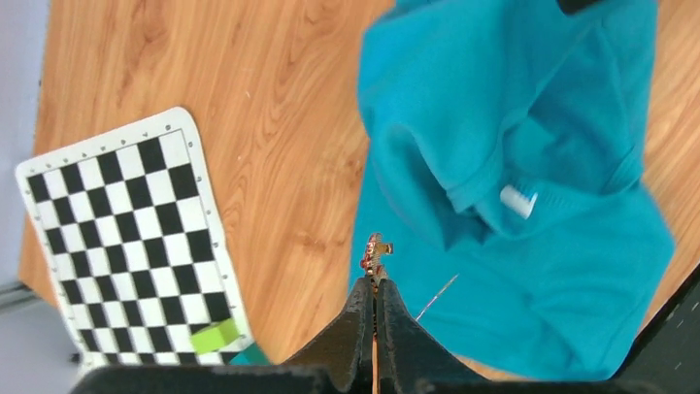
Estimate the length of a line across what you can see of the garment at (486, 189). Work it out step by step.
True size ≈ 22.1 cm
Opposite edges: (361, 189), (646, 189)
Size in the image = 646 - 361 = 285 px
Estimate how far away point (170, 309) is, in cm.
51.8
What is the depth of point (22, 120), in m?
0.544
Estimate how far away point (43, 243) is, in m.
0.588
